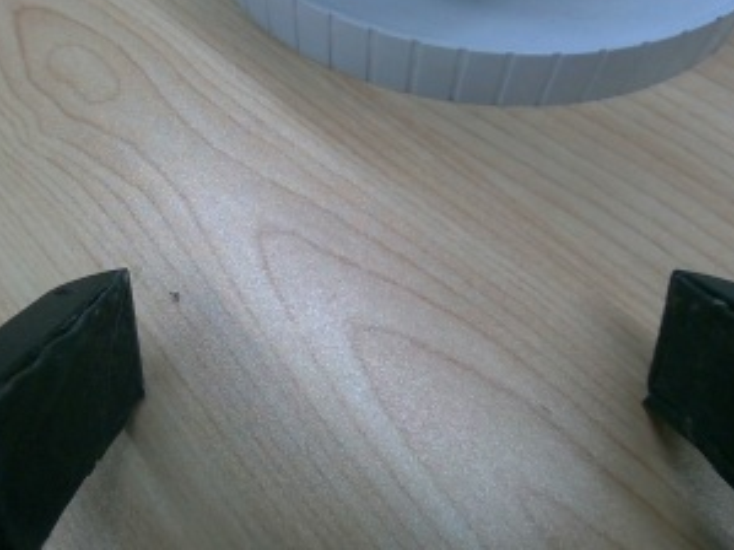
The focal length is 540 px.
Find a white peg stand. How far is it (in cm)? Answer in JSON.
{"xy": [509, 33], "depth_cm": 11.8}
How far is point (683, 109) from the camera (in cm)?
12.5
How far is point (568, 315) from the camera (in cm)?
10.2
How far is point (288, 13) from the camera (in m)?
0.127
